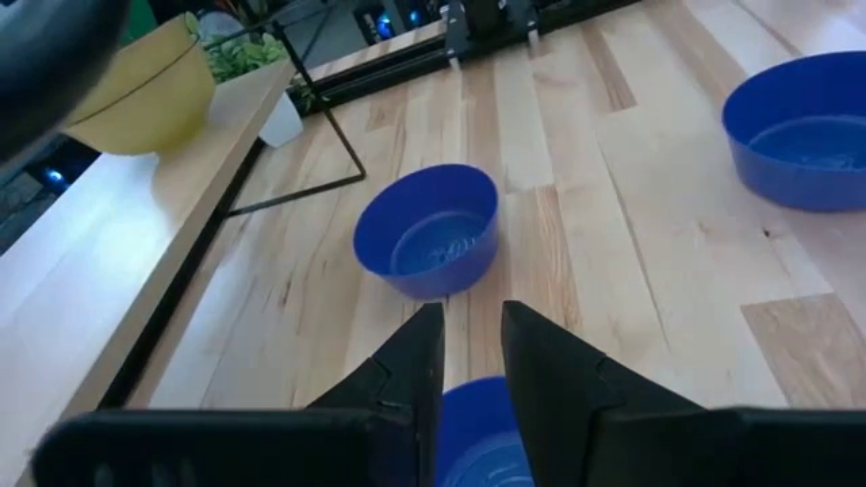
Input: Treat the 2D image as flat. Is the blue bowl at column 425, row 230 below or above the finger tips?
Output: Above.
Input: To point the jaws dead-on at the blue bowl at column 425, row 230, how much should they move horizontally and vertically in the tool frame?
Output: 0.8 inches left, then 2.6 inches down.
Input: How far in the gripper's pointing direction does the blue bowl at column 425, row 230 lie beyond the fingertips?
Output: Approximately 11.2 inches.
